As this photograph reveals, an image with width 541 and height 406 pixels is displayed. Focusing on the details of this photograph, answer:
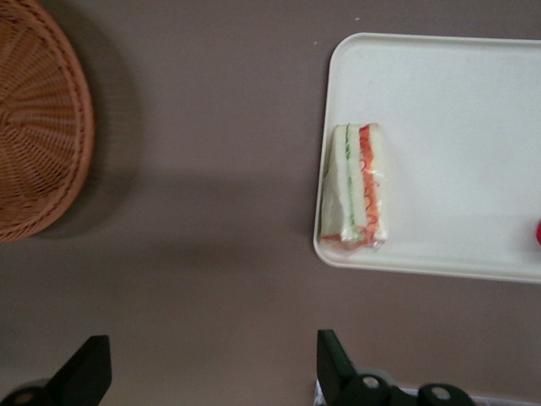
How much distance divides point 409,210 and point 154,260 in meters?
0.331

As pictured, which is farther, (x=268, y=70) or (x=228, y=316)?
(x=228, y=316)

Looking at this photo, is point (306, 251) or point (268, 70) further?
point (306, 251)

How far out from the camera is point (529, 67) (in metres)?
0.387

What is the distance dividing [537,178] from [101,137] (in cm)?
52.1

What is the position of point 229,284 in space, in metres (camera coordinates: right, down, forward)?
(-0.055, 0.108, 0.467)

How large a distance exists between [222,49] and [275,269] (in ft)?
0.898

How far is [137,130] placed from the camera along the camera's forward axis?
431mm

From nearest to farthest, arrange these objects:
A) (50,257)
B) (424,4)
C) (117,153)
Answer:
1. (424,4)
2. (117,153)
3. (50,257)

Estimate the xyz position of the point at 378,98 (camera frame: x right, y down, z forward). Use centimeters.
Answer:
(12.1, -11.8, 40.4)

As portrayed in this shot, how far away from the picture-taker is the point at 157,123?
429 mm

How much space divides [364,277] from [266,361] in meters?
0.182

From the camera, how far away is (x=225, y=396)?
0.505m

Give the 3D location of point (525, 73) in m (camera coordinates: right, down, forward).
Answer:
(0.276, -0.140, 0.388)

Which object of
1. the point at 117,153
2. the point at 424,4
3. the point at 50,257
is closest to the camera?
the point at 424,4

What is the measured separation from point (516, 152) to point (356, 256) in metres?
0.217

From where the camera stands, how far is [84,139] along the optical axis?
37.9 centimetres

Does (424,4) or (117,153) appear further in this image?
(117,153)

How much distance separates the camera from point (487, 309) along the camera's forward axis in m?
0.449

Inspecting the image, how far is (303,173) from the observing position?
0.430 m

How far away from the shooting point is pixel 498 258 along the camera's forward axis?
43.3cm

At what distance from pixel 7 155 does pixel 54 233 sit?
0.111 m

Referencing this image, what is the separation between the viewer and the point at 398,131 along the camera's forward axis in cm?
41.0
